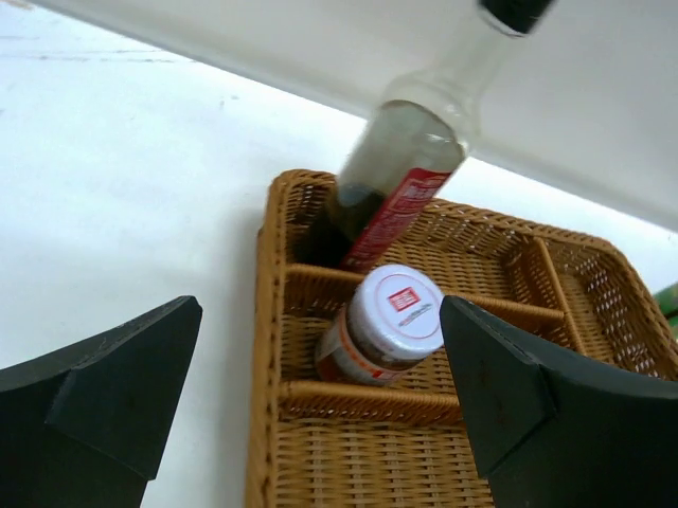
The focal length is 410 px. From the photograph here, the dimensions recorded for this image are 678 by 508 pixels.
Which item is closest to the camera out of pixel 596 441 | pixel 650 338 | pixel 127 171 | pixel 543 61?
pixel 596 441

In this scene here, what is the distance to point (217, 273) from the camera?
337 millimetres

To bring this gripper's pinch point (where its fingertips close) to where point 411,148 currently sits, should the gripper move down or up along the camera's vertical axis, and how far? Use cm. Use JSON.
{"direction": "up", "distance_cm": 8.0}

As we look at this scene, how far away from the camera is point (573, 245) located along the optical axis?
436mm

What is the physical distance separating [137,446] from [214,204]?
0.293 meters

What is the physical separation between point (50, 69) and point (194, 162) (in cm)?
17.2

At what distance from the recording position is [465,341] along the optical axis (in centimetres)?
12.4

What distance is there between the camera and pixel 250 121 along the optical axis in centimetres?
45.8

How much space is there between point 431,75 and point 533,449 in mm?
203

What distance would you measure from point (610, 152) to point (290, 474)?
24.04 inches

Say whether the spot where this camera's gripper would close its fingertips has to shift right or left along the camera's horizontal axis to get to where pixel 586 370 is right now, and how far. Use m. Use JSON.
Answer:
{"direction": "right", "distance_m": 0.053}

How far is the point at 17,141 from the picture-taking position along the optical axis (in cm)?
34.3

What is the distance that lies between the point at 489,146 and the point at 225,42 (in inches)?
15.23

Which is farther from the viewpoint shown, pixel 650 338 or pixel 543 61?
pixel 543 61

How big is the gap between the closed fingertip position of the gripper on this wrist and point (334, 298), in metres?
0.173

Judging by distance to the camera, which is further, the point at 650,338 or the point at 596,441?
the point at 650,338

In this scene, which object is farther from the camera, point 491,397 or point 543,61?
point 543,61

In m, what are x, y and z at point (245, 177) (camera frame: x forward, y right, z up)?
(0.408, -0.085, 0.082)

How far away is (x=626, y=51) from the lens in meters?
0.472

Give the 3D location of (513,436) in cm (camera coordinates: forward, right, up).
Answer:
(9.2, 4.1, -4.0)

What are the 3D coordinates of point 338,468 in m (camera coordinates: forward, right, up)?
(0.275, 0.005, -0.140)

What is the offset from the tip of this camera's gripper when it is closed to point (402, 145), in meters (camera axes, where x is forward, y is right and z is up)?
(0.089, 0.046, 0.083)

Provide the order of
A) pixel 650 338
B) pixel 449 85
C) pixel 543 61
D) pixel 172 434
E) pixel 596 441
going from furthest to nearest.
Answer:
pixel 543 61
pixel 650 338
pixel 172 434
pixel 449 85
pixel 596 441

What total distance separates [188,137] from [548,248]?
1.285ft

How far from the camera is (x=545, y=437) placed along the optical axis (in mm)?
78

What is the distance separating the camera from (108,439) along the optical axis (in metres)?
0.092

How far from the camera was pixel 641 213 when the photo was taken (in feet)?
2.138
